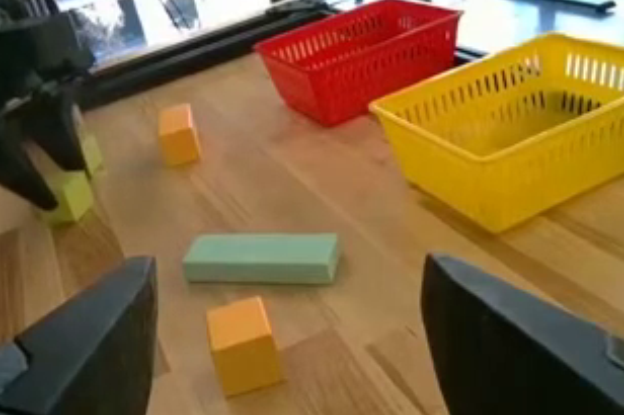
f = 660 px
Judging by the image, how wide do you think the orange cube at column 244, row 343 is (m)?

0.03 metres.

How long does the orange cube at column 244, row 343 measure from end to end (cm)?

4 centimetres.

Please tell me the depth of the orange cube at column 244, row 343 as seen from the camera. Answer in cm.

29 centimetres.

